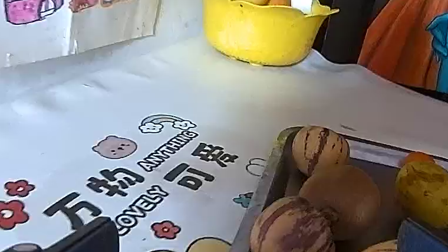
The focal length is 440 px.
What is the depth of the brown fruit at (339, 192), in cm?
30.3
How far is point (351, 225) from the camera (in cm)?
27.1
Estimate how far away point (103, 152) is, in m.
0.333
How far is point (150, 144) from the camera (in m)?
0.362
